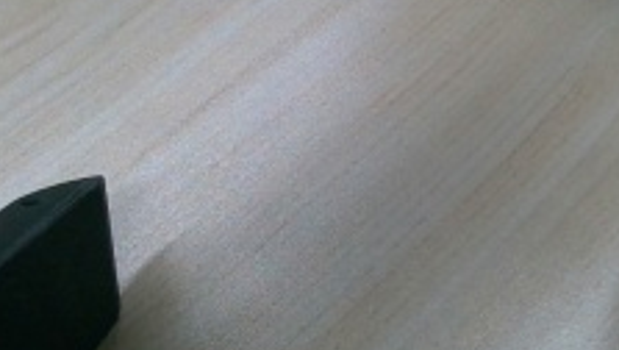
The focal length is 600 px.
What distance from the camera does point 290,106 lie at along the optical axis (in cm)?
11.5

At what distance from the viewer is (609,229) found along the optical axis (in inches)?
3.99

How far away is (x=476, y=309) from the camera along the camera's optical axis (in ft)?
0.32

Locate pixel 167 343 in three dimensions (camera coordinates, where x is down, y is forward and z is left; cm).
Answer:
(2.7, 9.8, 2.2)

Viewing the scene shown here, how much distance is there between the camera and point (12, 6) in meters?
0.13

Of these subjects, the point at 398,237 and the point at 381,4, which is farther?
the point at 381,4

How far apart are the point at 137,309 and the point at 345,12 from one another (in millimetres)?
70

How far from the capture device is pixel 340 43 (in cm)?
12.1

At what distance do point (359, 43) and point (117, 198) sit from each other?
2.15 inches

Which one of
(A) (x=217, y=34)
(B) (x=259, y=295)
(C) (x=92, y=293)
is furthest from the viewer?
(A) (x=217, y=34)

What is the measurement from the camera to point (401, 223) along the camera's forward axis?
0.10 metres

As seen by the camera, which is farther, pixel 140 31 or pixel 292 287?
pixel 140 31

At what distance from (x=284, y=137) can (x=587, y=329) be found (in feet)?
0.20

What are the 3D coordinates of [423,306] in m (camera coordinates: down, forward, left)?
(0.022, 0.098, -0.019)

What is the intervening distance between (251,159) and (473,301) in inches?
1.82

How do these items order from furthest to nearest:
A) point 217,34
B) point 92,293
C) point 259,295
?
point 217,34, point 259,295, point 92,293

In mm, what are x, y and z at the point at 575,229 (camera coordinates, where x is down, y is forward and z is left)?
(9, 102, -46)

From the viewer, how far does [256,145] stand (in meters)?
0.11

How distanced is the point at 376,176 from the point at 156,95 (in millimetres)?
45

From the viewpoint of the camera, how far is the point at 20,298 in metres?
0.07

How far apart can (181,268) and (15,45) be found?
60 millimetres

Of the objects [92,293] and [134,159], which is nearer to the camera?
[92,293]

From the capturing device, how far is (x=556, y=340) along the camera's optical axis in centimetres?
9.4
